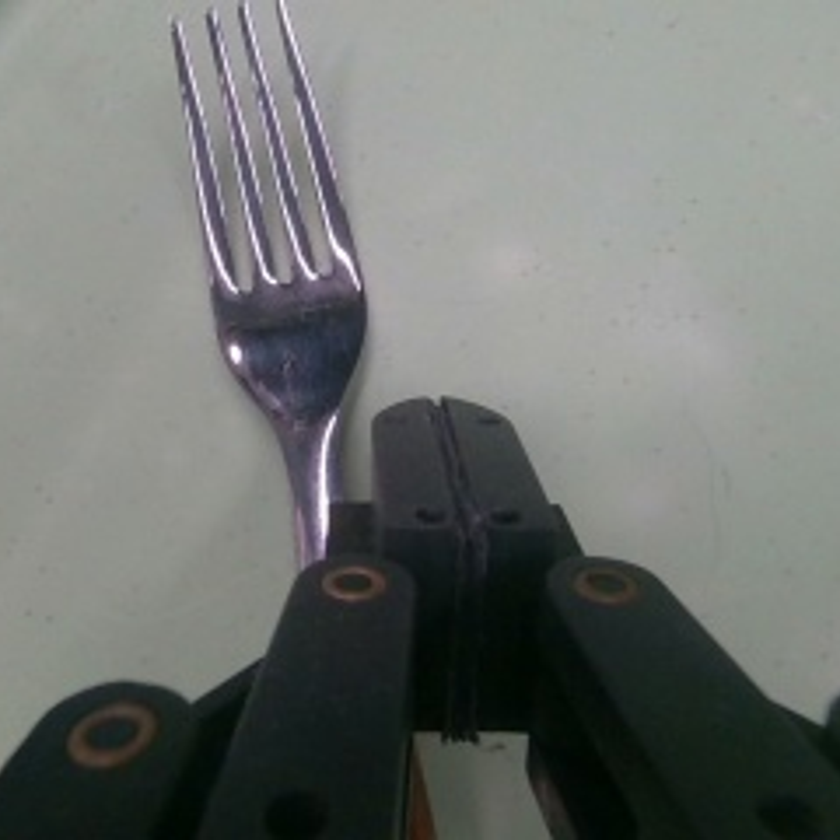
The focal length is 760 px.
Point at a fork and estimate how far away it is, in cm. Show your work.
Pixel: (292, 323)
Opposite edges: (210, 297), (359, 272)
Apparent span = √((359 - 210)² + (297 - 272)²) = 151 px
Real span ≈ 2.4 cm
Distance from the camera = focal length · real span / apparent span = 760 · 2.4 / 151 = 12.1 cm
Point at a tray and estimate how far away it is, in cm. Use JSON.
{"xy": [726, 218], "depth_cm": 12.0}
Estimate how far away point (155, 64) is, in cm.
13.6
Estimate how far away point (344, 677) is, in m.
0.058
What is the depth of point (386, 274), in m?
0.122
